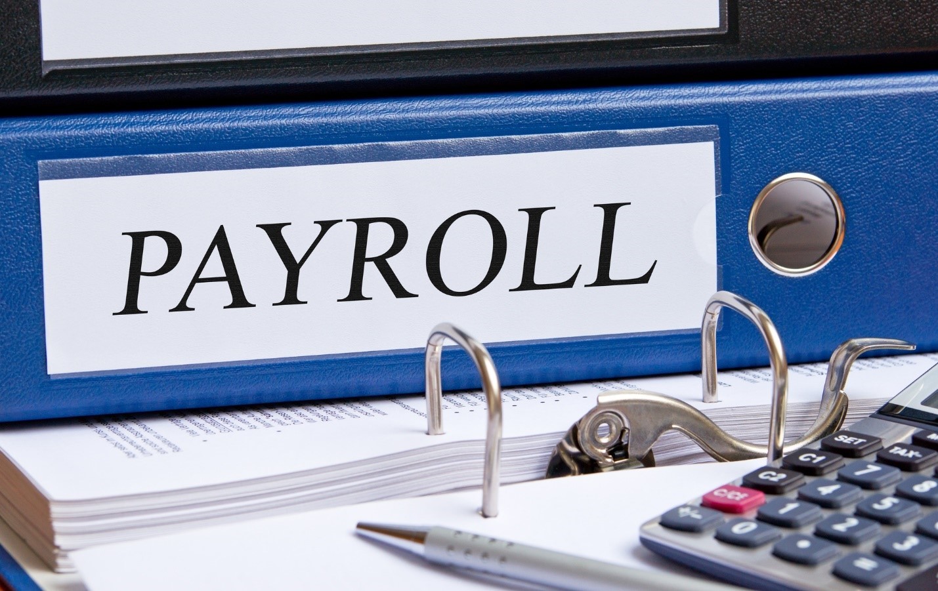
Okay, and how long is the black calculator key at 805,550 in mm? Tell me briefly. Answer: 14 mm end to end.
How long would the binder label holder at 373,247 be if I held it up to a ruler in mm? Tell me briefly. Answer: Somewhere around 183 mm.
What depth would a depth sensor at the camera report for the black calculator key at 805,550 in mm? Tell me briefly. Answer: Close to 326 mm.
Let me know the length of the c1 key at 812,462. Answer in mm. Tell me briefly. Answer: around 14 mm
